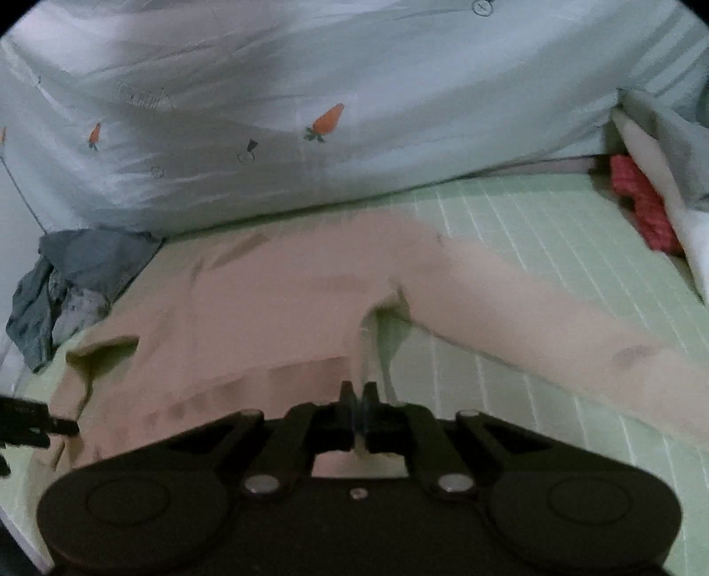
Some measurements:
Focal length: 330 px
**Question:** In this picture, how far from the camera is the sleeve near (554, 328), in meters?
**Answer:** around 0.281 m

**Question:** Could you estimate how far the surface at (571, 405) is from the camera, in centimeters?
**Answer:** around 22.4 cm

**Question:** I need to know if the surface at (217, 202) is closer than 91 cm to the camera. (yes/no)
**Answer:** yes

